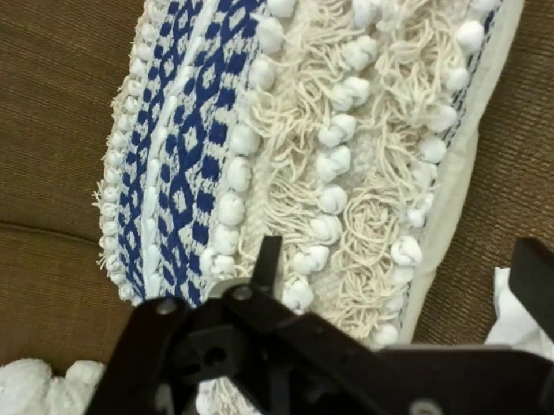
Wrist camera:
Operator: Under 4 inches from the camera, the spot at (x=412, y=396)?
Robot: yes
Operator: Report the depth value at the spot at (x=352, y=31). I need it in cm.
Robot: The spot at (x=352, y=31) sits about 20 centimetres away.
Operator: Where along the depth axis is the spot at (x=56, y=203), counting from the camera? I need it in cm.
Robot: About 57 centimetres.
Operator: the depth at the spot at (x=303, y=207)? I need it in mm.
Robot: Roughly 226 millimetres from the viewpoint.
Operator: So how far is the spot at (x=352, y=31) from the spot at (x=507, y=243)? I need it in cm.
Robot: It comes to 18 centimetres.
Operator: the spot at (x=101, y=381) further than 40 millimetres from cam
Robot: yes
